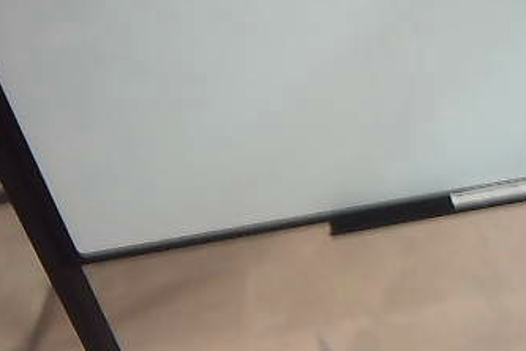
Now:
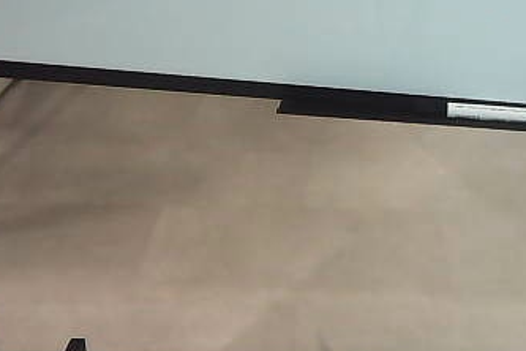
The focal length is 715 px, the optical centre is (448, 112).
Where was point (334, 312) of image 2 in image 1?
[409, 327]
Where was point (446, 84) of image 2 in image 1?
[444, 182]
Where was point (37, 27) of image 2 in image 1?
[149, 218]
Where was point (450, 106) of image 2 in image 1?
[453, 197]
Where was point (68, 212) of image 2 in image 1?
[172, 289]
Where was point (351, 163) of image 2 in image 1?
hidden
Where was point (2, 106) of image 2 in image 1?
hidden
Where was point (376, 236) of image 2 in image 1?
[430, 251]
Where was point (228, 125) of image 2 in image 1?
hidden
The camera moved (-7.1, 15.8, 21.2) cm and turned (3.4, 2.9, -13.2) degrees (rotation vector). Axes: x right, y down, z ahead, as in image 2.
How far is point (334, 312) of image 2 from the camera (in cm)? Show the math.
Match in image 1: (409, 327)
Lens distortion: small
With the camera's turn undone = (409, 327) rotated by (-3.4, -2.9, 13.2) degrees = (317, 356)
Shift in y = 356 − 312 = 44 px
Pixels from centre = 356 − 112 = 244 px
Depth = (focal length × move down − pixels from centre × move ahead) / shift = (715 × 15.8 − 244 × 21.2) / 44 = (11297 − 5172.8) / 44 = 6124.2 / 44 = 139.2 cm
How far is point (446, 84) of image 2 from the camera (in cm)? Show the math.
Match in image 1: (444, 182)
Lens distortion: small
With the camera's turn undone = (444, 182) rotated by (-3.4, -2.9, 13.2) degrees = (387, 218)
Shift in y = 218 − 84 = 134 px
Pixels from centre = 218 − 112 = 106 px
Depth = (focal length × move down − pixels from centre × move ahead) / shift = (715 × 15.8 − 106 × 21.2) / 134 = (11297 − 2247.2) / 134 = 9049.8 / 134 = 67.5 cm
